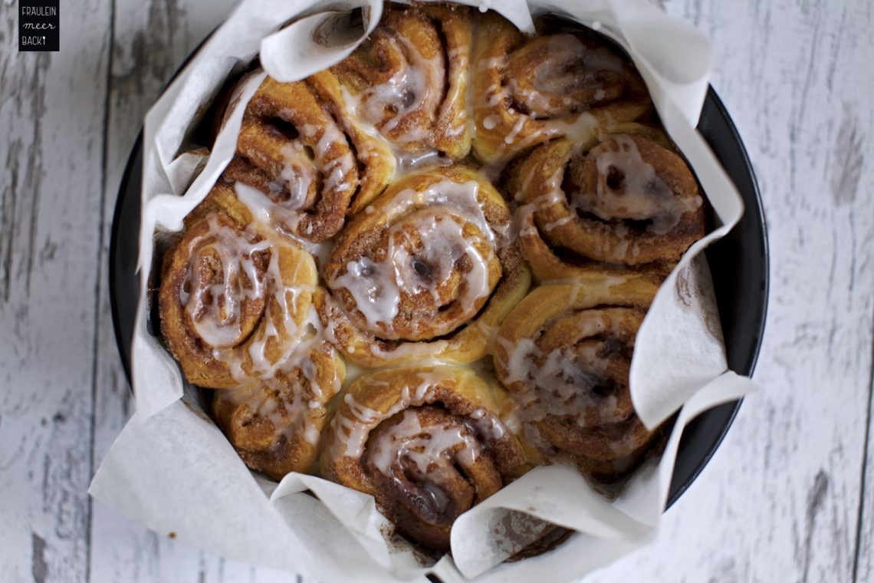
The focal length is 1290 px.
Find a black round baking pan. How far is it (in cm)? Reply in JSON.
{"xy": [723, 261], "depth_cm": 56.2}
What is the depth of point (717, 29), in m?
0.63
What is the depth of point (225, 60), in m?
0.55
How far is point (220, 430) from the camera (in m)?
0.58
